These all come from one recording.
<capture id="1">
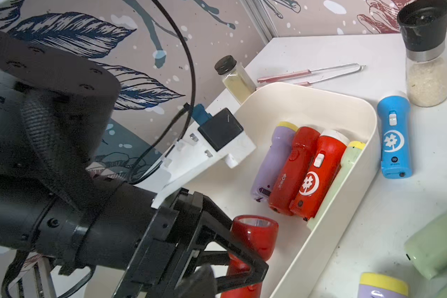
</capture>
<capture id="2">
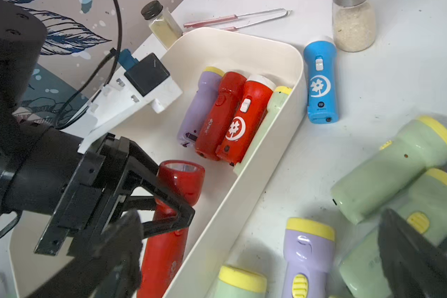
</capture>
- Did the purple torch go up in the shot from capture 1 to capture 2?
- yes
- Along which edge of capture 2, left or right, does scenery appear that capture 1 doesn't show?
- right
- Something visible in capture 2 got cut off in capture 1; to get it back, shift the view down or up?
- down
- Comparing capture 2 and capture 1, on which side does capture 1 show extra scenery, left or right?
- left
